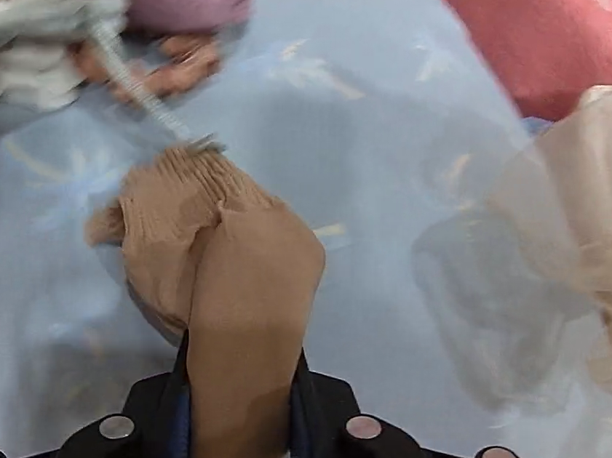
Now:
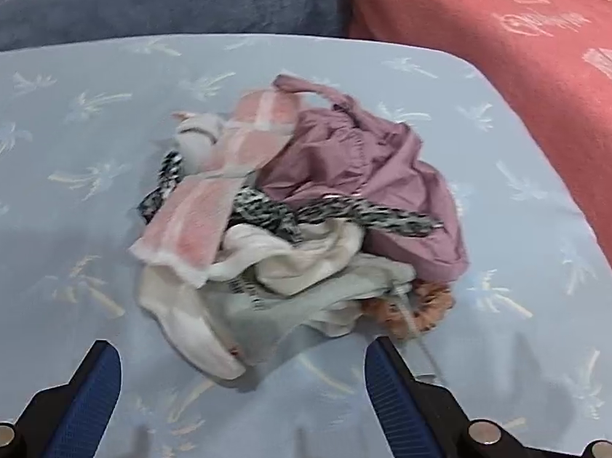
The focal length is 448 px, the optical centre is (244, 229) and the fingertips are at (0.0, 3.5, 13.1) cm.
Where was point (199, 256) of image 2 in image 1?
out of view
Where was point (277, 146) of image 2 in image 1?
out of view
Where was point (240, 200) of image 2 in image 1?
out of view
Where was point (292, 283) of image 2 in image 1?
out of view
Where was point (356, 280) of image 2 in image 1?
[30, 10]
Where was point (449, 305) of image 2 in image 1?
[210, 65]
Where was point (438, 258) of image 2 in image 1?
out of view
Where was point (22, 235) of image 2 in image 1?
out of view
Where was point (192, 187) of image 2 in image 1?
out of view
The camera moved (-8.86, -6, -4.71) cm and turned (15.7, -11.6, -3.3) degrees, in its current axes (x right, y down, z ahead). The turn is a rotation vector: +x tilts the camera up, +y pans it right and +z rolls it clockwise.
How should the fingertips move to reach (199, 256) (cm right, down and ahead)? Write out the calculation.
Same point in image 1: out of view, so can't triangulate
Depth ≈ 18.8 cm
Right of the camera = (x - centre x) × depth / focal length = (199 - 244) × 18.8 / 448 = -1.9 cm
Down from the camera = (y - centre y) × depth / focal length = (256 - 229) × 18.8 / 448 = 1.1 cm
Offset = (right, down, depth) - fingertips = (-1.9, 1.1, 18.8) - (0.0, 3.5, 13.1) = (-1.9, -2.4, 5.7) cm
Would the fingertips close on that exact spot? no
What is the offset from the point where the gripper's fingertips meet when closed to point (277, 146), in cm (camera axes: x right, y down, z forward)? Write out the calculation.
Same point in image 1: out of view, so can't triangulate
Depth ≈ 22.6 cm
Right of the camera = (x - centre x) × depth / focal length = (277 - 244) × 22.6 / 448 = 1.7 cm
Down from the camera = (y - centre y) × depth / focal length = (146 - 229) × 22.6 / 448 = -4.2 cm
Offset = (right, down, depth) - fingertips = (1.7, -4.2, 22.6) - (0.0, 3.5, 13.1) = (1.7, -7.7, 9.5) cm
Would the fingertips close on that exact spot? no
